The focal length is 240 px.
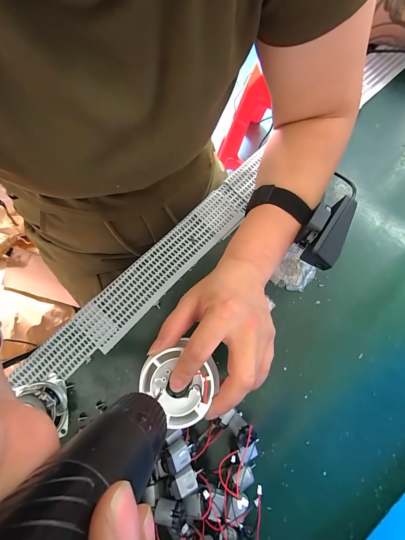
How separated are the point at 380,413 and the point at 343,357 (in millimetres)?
60

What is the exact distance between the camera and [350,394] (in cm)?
25.1

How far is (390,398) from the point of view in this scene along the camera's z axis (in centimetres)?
24.9

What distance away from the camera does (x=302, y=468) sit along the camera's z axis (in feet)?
0.775

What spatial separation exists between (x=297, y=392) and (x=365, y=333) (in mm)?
101

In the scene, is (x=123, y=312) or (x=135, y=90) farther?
(x=123, y=312)

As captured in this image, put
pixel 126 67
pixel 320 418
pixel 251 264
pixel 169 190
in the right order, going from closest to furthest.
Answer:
pixel 126 67, pixel 251 264, pixel 320 418, pixel 169 190

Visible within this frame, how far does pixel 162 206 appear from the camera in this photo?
0.338 metres

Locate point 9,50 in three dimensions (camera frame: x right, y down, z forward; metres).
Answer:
(-0.101, -0.115, 0.127)

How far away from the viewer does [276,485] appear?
23.2 centimetres

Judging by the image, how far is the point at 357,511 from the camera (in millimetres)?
226

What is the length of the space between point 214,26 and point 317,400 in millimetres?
328

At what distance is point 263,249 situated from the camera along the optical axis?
229 millimetres

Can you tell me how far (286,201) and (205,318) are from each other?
0.483 feet

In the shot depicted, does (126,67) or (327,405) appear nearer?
(126,67)

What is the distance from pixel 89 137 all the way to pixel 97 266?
0.257m

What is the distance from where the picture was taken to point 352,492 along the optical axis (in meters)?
0.229

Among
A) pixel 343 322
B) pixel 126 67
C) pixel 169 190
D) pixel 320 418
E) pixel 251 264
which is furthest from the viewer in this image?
pixel 169 190

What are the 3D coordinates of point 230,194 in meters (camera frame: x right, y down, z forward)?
(0.035, -0.096, 0.307)

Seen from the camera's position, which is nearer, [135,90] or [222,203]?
[135,90]

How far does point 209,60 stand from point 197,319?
0.630 ft

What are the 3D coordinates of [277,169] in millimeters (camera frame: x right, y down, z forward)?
(78, -103, 250)

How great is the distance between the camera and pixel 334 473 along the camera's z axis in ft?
0.769
